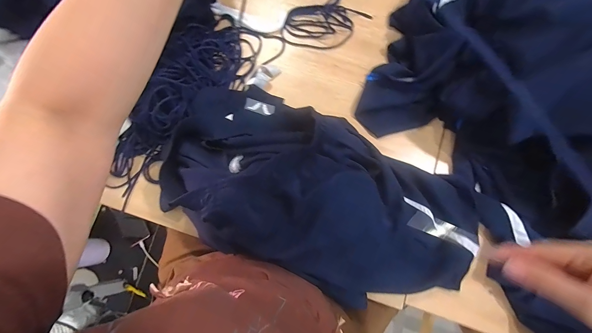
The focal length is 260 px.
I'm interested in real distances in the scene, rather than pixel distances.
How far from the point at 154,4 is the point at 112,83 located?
72mm

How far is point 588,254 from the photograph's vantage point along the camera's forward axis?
0.209 m

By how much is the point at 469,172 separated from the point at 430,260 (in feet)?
0.644

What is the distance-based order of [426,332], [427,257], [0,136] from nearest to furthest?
[0,136], [427,257], [426,332]

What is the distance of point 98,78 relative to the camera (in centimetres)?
20.0

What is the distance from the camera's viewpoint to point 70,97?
0.624 feet

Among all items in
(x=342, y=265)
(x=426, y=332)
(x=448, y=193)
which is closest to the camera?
(x=342, y=265)

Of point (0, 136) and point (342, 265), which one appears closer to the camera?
point (0, 136)

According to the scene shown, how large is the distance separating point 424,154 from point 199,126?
1.463ft

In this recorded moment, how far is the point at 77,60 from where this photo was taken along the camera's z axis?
18.6cm

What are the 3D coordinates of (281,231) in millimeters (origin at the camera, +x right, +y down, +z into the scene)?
(-21, 97, 385)

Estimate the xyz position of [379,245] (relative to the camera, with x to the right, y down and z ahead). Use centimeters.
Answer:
(13.9, 13.1, 43.1)

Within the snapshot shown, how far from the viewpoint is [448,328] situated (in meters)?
1.173

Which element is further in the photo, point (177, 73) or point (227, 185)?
point (177, 73)

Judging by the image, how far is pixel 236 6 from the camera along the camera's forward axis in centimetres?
59.4

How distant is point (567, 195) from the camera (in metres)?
0.429

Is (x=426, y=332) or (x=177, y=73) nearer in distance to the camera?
(x=177, y=73)

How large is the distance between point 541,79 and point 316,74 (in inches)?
14.90

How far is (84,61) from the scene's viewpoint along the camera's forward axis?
189 mm

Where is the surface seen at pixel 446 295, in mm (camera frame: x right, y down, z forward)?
(277, 236, 476)

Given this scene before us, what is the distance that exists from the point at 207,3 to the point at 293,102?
0.908 ft

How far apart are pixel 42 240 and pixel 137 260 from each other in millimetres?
770

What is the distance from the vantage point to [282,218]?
15.16 inches
